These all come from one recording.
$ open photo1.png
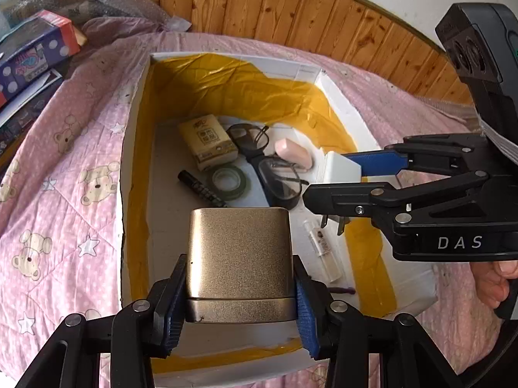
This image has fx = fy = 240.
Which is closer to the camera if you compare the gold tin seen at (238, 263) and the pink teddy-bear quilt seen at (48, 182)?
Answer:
the gold tin
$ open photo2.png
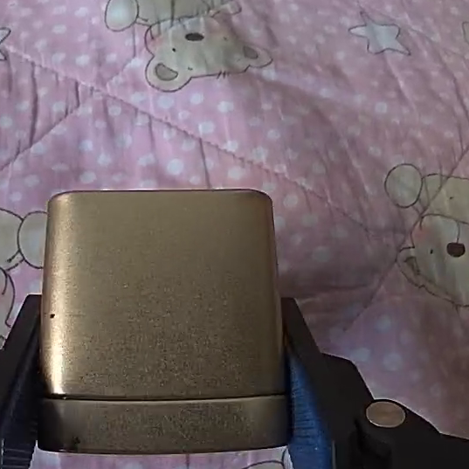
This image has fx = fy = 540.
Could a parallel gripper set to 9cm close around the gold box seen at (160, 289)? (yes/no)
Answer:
yes
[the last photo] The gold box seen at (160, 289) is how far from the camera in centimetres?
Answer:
10.2cm
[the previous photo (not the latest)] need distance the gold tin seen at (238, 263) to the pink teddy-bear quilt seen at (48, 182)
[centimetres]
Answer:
30.4cm
